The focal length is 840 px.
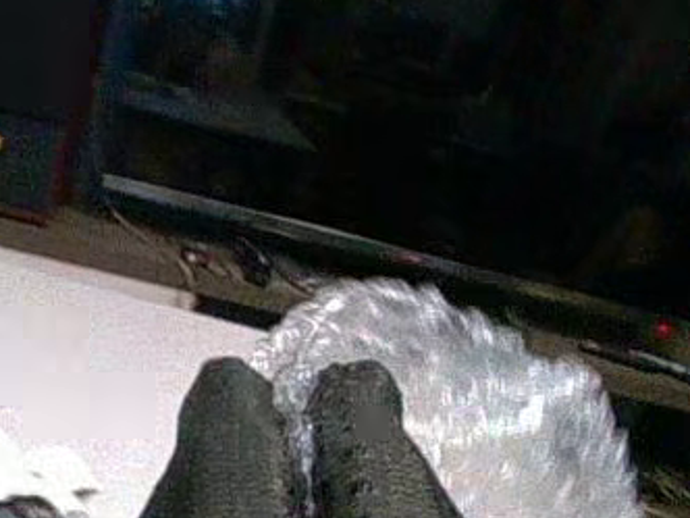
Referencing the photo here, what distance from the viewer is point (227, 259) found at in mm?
1348

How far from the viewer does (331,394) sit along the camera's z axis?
3.49 inches

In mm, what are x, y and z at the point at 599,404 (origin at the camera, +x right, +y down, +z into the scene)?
(39, 23, 136)

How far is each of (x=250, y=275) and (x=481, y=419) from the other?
119.1 centimetres

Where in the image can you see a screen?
(491, 71)

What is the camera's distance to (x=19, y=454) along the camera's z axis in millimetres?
387

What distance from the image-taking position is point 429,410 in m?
0.118

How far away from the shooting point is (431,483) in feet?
0.245

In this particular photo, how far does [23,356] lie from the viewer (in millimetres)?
553

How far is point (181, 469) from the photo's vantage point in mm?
72

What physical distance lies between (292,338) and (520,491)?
3.8 cm

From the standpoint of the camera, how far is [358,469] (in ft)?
0.242

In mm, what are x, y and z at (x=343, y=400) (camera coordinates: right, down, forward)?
(0, 15, 87)
